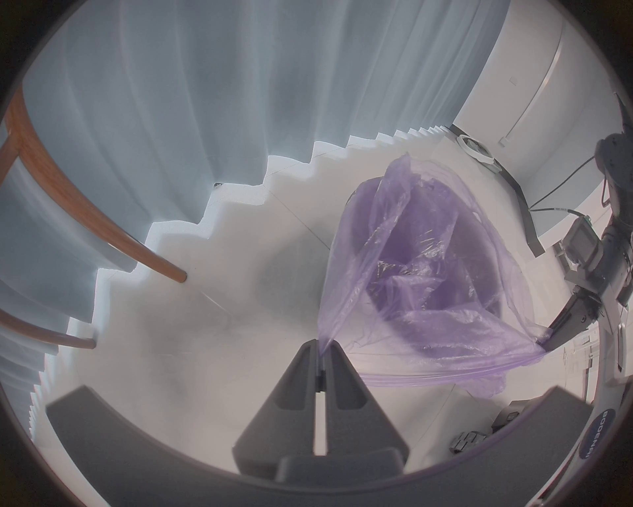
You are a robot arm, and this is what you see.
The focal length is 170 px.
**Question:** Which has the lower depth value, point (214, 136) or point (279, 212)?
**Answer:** Point (214, 136), I think.

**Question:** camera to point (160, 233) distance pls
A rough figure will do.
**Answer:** Looks like 383mm.

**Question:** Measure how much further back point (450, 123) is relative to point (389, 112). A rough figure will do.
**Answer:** 604mm more distance.

